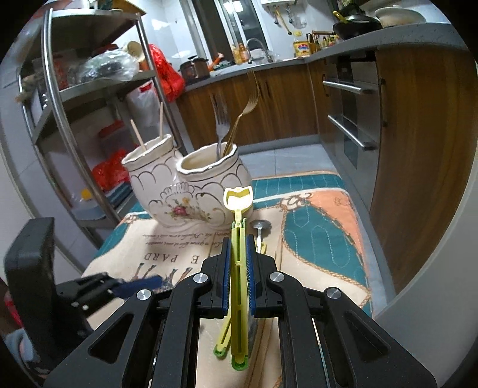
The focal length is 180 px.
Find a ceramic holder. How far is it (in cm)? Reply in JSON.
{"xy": [191, 185], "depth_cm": 21.3}
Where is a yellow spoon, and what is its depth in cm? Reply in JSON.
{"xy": [237, 239], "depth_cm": 12.6}
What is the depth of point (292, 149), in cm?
158.2
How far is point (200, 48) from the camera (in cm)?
158.7
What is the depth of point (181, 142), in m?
0.898
